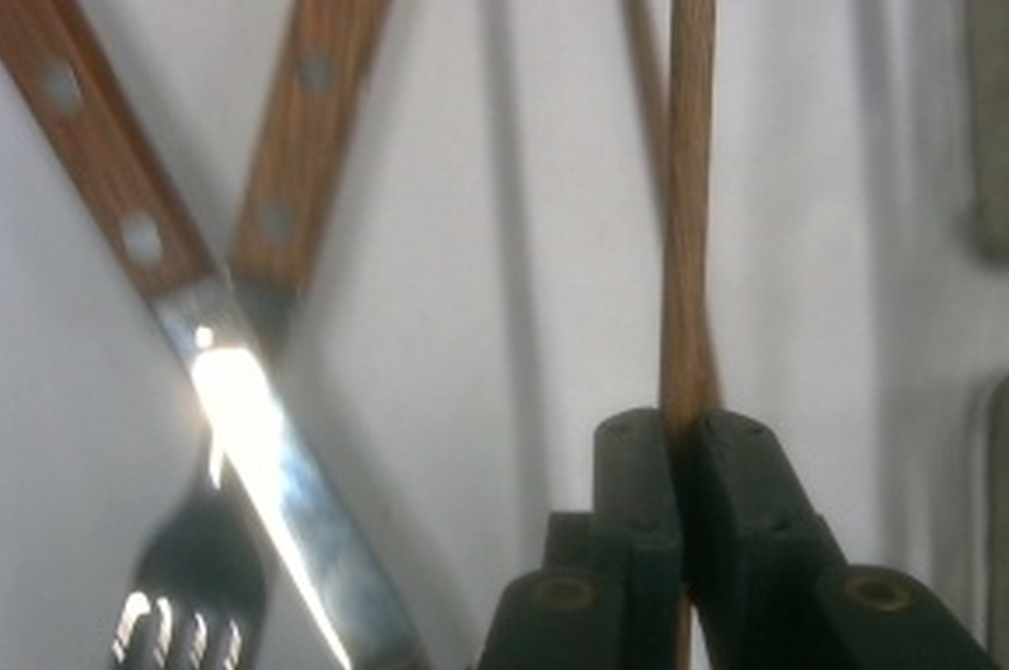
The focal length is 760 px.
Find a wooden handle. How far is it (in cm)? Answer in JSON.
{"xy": [141, 200], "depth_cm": 12.6}
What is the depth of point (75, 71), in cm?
12.4
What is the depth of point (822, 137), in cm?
16.1
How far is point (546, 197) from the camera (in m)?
0.152
